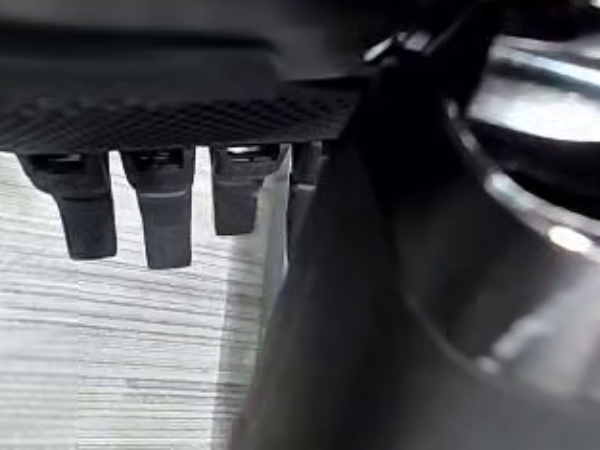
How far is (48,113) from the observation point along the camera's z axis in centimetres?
7.5

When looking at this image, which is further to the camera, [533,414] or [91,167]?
[91,167]

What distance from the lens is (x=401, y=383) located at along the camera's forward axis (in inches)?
2.40

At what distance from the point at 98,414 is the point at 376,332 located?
0.593m

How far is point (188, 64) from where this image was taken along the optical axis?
2.50 inches

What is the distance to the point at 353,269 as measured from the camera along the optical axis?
64 millimetres

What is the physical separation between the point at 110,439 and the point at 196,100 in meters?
0.595

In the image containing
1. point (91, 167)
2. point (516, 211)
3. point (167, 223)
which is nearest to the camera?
point (516, 211)

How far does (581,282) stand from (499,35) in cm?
2.4

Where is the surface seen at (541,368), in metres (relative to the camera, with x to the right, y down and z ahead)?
(0.021, 0.013, 0.056)

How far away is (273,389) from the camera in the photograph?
76 mm

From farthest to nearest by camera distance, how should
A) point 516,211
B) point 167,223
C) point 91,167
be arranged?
point 167,223, point 91,167, point 516,211

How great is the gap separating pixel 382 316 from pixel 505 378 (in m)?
0.012

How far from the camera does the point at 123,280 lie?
23.67 inches

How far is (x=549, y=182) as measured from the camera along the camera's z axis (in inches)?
2.49

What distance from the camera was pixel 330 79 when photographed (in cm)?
6.9

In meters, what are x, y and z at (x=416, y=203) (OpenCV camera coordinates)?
(0.011, -0.002, 0.058)

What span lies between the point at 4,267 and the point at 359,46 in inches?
22.23

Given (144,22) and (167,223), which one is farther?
(167,223)

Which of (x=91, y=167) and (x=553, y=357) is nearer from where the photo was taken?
(x=553, y=357)

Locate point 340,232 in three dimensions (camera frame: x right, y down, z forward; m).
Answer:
(0.004, 0.001, 0.066)

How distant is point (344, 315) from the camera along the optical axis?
0.213ft
